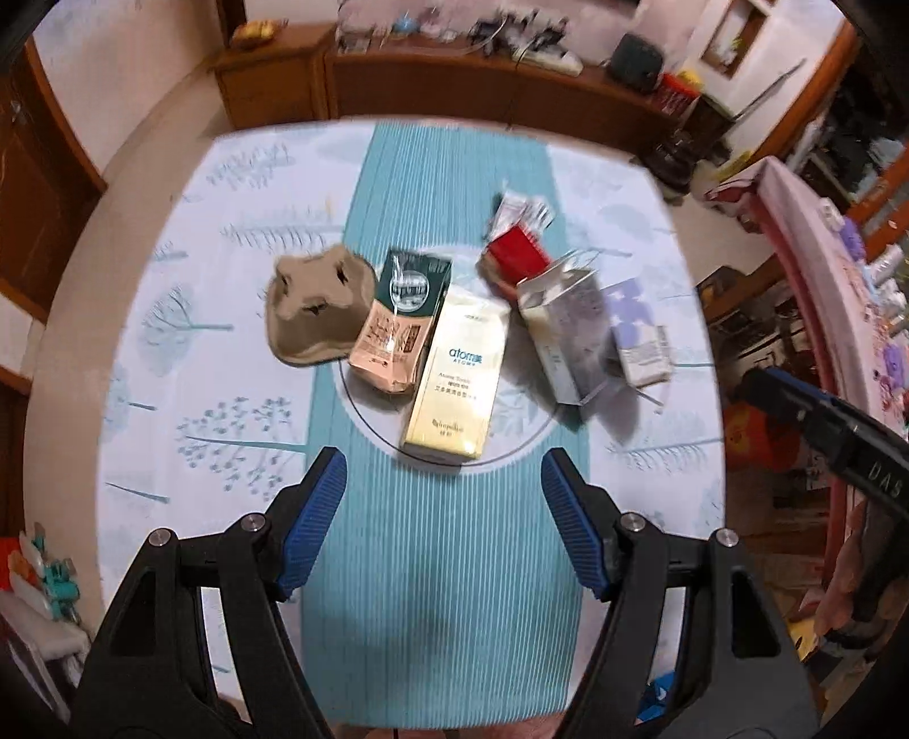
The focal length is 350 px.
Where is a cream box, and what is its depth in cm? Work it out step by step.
Location: (455, 396)
Endpoints: (425, 363), (496, 384)
Span in pixels = sqrt((496 - 425)^2 + (384 - 363)^2) = 74 px
True span ≈ 5.0 cm
Distance = focal length * true span / span in pixels = 350 * 5.0 / 74 = 23.6 cm
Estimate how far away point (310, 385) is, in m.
0.260
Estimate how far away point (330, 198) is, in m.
0.326
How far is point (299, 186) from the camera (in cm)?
32.8
